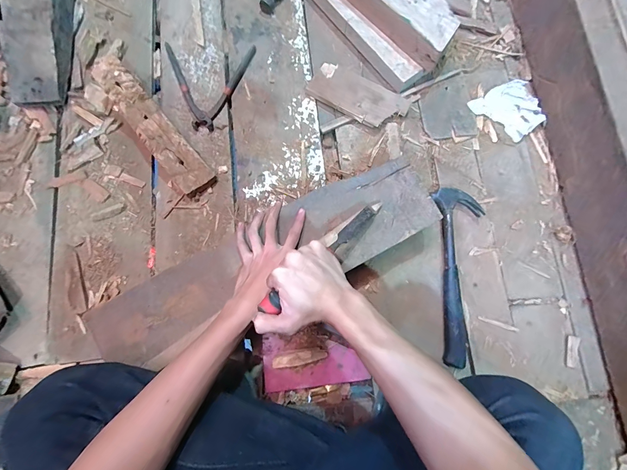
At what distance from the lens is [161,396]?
12.56 inches

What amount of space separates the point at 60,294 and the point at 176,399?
0.412m

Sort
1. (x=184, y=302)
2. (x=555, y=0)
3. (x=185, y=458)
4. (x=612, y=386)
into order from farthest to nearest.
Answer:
1. (x=555, y=0)
2. (x=612, y=386)
3. (x=184, y=302)
4. (x=185, y=458)

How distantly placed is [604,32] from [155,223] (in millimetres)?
895

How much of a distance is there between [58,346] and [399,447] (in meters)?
0.592

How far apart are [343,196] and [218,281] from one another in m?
0.245

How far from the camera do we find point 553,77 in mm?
612

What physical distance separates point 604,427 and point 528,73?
70.7 cm

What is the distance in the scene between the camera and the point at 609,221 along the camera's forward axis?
0.524 m

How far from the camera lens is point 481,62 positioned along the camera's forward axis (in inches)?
26.49

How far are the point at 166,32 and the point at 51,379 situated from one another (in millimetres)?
697

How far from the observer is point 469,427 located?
262mm

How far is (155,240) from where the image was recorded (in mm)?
581

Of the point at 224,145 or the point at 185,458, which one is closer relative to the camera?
the point at 185,458

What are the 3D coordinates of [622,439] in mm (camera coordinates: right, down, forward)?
(533, 353, 521)

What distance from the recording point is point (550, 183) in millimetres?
614

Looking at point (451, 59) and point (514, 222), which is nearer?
point (514, 222)

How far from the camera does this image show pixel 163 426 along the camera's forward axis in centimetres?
30.7

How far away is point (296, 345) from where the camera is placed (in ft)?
1.784

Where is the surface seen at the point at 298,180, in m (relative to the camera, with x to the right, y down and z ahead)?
(-0.030, -0.109, 0.602)

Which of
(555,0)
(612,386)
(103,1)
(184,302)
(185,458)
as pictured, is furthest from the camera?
(103,1)

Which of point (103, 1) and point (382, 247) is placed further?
point (103, 1)

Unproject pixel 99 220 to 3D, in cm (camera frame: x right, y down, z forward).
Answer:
(-41.1, -2.8, 58.1)
